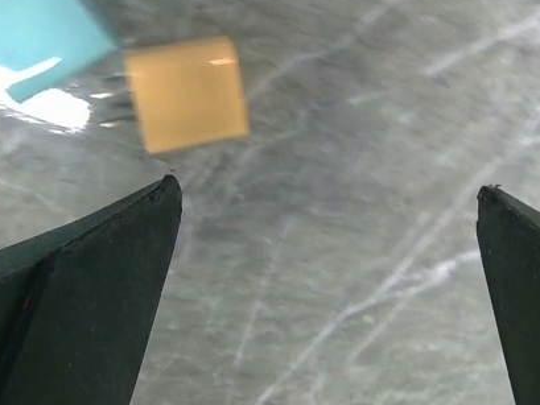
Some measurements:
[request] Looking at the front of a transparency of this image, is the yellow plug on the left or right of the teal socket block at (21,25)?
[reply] Right.
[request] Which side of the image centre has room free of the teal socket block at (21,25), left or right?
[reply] Right.
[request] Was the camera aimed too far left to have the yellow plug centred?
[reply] No.
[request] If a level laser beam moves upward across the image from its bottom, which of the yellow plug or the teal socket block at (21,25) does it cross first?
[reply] The yellow plug.
